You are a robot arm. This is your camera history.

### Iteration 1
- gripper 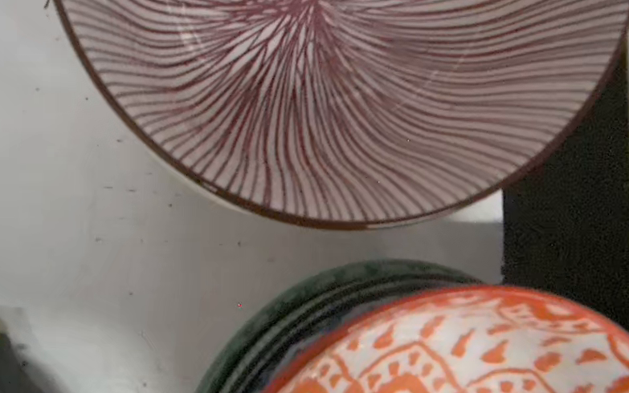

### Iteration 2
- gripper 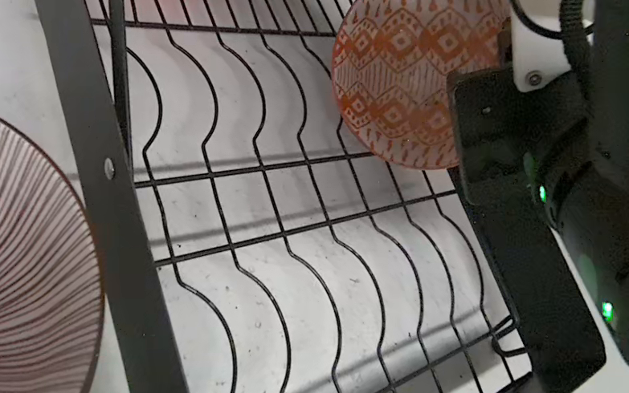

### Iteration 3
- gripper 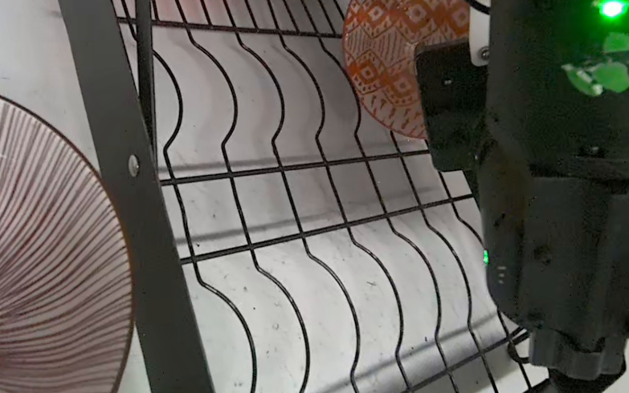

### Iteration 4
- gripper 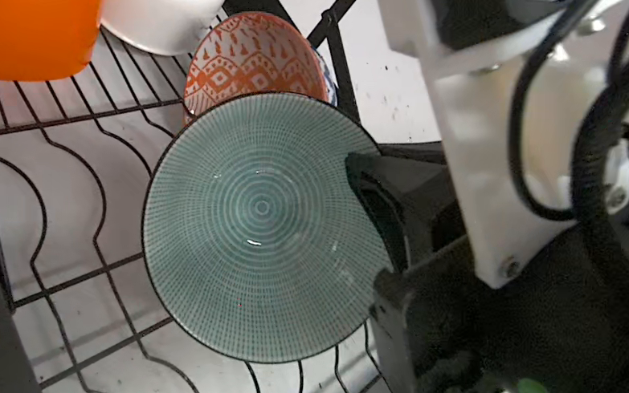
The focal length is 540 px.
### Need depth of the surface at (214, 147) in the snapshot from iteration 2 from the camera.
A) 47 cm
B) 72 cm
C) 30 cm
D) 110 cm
C

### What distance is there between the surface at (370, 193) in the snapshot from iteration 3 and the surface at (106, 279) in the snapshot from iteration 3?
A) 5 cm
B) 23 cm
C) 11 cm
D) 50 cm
B

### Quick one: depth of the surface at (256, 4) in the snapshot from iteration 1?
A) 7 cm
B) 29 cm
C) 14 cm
C

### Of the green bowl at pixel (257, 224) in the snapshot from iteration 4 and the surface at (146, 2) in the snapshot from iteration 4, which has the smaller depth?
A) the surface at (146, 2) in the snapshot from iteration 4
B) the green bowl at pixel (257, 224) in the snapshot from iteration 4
B

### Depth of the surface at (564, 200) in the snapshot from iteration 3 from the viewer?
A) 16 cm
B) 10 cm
A

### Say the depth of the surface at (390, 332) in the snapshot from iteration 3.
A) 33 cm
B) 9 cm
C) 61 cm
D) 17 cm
A

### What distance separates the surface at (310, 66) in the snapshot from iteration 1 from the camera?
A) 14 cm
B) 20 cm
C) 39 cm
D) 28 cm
A

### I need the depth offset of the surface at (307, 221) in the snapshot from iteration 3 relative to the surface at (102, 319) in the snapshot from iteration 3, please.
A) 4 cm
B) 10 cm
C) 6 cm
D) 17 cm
D

